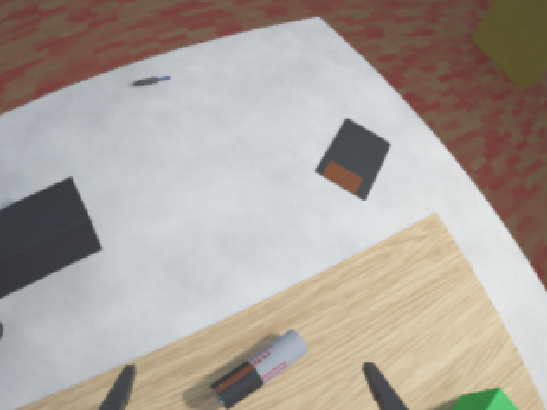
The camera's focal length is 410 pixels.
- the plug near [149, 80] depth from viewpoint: 15.2 in.
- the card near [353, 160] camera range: 15.4 in.
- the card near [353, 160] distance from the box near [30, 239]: 11.4 in.
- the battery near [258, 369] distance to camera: 10.0 in.
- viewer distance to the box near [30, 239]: 9.2 in.
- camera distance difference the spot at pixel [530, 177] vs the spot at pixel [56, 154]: 55.7 in.
